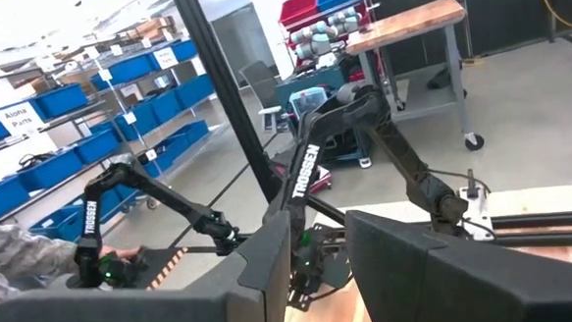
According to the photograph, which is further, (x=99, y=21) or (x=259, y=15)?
(x=259, y=15)

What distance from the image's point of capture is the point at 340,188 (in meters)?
2.582

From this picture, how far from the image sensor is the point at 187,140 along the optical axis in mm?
4461

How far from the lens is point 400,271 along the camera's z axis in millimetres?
64

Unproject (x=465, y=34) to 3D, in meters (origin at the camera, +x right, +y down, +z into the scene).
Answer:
(2.345, -1.646, 4.139)

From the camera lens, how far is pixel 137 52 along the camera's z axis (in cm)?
381.2

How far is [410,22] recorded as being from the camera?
2374 mm

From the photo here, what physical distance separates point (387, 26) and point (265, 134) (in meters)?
2.356

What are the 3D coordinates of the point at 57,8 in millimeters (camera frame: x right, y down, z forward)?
(-2635, -1758, 3658)

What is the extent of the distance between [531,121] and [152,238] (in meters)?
3.443

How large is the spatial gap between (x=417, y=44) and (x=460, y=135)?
156.0 centimetres

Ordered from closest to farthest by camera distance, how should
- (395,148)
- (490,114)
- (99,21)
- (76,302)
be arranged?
1. (76,302)
2. (395,148)
3. (490,114)
4. (99,21)

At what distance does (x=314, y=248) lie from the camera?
0.562 metres

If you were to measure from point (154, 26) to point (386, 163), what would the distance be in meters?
3.374

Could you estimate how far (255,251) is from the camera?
7.4cm

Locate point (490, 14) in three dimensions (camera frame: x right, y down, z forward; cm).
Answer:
(253.4, -182.1, 393.5)

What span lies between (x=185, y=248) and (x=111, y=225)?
1.478 m

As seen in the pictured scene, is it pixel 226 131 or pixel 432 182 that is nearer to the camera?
pixel 432 182

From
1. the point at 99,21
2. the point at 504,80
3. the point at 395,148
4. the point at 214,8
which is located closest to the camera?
the point at 395,148

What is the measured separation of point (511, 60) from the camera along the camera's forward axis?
3794 millimetres

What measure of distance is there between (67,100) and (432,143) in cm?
348.9

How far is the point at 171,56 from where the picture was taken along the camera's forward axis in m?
4.077

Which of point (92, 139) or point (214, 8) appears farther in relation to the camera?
point (214, 8)
